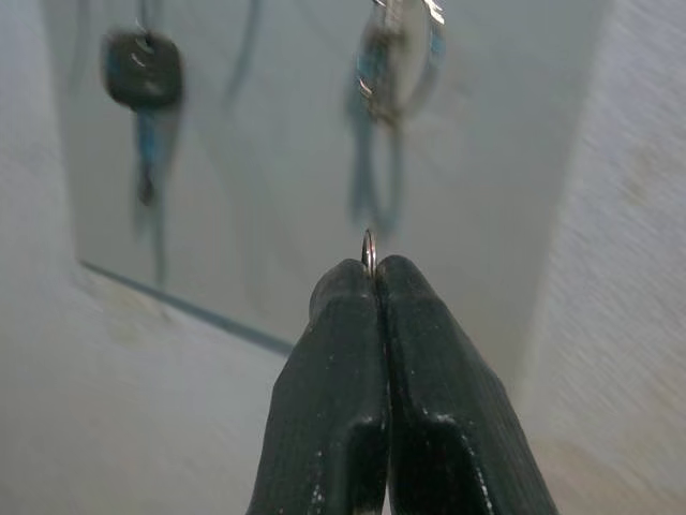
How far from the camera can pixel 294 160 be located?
0.576 feet

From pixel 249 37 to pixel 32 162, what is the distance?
0.20 meters

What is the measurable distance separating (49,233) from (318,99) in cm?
23.6

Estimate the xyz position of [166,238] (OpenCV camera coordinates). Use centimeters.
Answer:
(-9.3, -0.9, 22.7)

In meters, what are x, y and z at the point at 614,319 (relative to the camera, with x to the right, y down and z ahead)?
(0.086, 0.020, 0.137)

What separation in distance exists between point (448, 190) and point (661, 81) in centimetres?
6.4

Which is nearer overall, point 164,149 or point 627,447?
point 627,447

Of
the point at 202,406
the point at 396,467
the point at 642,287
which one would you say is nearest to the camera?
the point at 396,467

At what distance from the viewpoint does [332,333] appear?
67 millimetres

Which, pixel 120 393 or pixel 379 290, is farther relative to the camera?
pixel 120 393

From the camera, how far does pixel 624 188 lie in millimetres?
127

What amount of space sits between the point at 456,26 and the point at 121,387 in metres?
0.30

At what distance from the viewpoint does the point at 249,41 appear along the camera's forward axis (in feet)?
0.57

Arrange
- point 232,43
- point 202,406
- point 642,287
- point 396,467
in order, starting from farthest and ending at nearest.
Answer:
1. point 202,406
2. point 232,43
3. point 642,287
4. point 396,467

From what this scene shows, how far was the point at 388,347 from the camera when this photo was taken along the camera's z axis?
6.8 cm

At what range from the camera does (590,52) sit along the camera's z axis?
0.12 m

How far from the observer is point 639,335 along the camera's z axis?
5.31 inches

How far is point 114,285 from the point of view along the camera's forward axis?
268 millimetres

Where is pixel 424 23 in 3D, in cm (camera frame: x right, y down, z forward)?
(2.5, -7.3, 13.5)

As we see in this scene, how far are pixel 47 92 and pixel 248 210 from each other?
16.4cm

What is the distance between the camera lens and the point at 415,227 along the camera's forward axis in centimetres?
15.6

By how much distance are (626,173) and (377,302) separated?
9.5 cm

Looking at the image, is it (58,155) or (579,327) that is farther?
(58,155)
